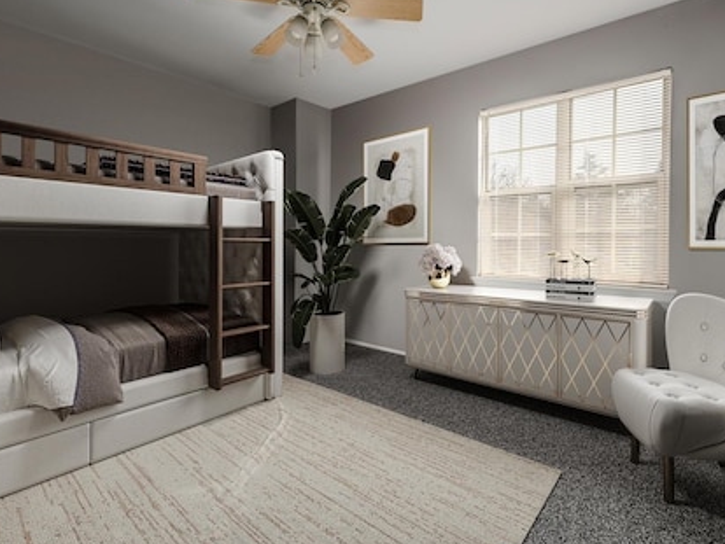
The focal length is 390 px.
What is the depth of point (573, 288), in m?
2.654
